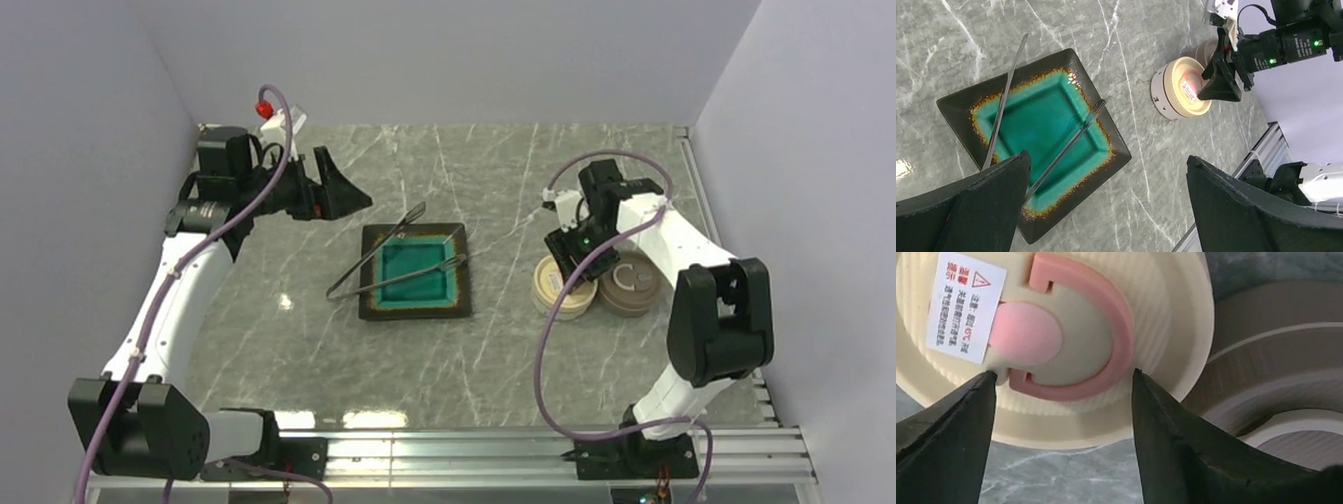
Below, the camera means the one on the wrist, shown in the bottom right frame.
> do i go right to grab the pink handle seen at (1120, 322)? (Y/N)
Y
